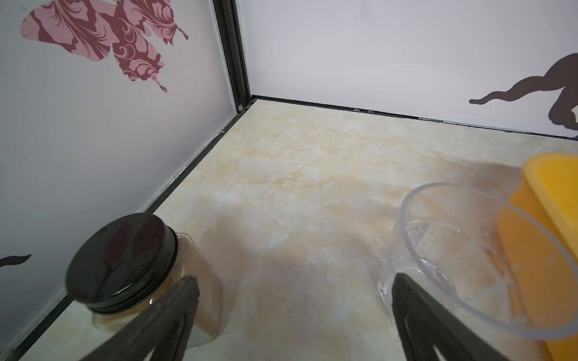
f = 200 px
(1) Is the spot at (61, 199) or the spot at (248, 297) the nearer one?
Solution: spot at (248, 297)
(2) Is the spot at (293, 97) or the spot at (375, 31) the nearer one?
Solution: spot at (375, 31)
(3) Is the spot at (380, 63) or the spot at (261, 191) the nearer one?
Solution: spot at (261, 191)
(4) What's the depth to the spot at (398, 92)? [millimetres] No need to be exact. Number only.
Solution: 396
(5) For the log: distance between the spot at (61, 199) and the spot at (293, 97)? [millimetres] No need to be exact. Number only.
Solution: 400
(6) Estimate the real-world distance between the spot at (248, 297) and the spot at (375, 31). [millimetres] No need to be exact. Number only.
Solution: 414
